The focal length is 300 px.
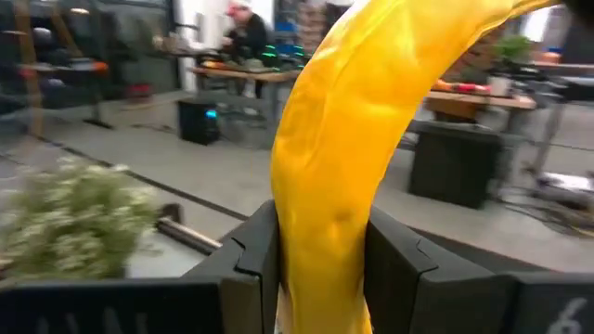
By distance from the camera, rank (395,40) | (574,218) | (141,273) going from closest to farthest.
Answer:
(395,40) < (141,273) < (574,218)

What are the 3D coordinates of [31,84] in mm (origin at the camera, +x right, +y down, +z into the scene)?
(-3007, -900, 3399)

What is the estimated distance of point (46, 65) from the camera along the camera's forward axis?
3435 millimetres

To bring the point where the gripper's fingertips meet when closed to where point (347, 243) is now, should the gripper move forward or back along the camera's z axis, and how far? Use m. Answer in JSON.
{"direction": "back", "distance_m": 0.025}

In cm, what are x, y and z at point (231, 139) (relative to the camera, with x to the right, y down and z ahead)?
(-76.2, -29.3, 362.7)

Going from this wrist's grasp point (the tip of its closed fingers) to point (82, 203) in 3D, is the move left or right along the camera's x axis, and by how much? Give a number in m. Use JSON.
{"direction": "left", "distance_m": 0.253}

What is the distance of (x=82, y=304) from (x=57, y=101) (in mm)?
4764

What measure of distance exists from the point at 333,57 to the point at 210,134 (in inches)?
138.48

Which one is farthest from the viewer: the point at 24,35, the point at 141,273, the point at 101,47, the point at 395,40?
the point at 101,47

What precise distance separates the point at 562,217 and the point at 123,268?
296.0 centimetres

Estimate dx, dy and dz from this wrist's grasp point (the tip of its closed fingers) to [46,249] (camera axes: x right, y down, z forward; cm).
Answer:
(-28.1, 7.4, 21.5)

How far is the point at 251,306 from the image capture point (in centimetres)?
5.6

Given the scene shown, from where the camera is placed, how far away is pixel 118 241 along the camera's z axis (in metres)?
0.37

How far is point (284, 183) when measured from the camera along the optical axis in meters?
0.09

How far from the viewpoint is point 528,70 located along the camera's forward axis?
2.50m

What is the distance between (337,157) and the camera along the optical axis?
7.9cm

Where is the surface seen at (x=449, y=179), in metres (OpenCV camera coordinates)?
(1.249, 0.126, 2.427)

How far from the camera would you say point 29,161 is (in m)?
2.80

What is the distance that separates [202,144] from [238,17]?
58.25 inches

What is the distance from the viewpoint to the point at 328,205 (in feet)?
0.27

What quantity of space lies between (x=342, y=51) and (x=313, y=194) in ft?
0.12

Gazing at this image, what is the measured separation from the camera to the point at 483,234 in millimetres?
2082

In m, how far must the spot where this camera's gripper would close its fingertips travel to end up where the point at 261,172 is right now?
2.73

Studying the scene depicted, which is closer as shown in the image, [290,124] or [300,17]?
[290,124]

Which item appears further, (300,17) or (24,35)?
(300,17)

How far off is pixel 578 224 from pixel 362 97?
3.00 meters

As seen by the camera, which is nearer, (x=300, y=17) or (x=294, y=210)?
(x=294, y=210)
